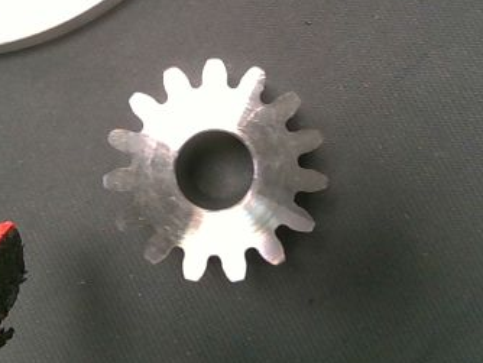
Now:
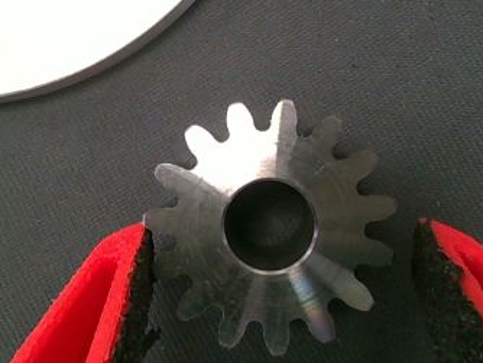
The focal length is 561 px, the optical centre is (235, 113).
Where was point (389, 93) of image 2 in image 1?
[338, 47]
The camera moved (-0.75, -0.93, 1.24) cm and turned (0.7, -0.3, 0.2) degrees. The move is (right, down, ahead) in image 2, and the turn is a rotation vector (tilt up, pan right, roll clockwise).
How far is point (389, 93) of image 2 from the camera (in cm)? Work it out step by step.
In image 1: (338, 47)
Lens distortion: small
Without the rotation = (338, 47) rotated by (-0.7, 0.3, -0.2) degrees = (341, 54)
Shift in x = 341 - 389 = -48 px
Pixels from centre = 341 - 235 = 106 px
Depth = (focal length · move right - pixels from centre · move ahead) / shift = (561 · (-0.75) - 106 · 1.24) / (-48) = (-420.75 - 131.44) / (-48) = -552.19 / (-48) = 11.5 cm
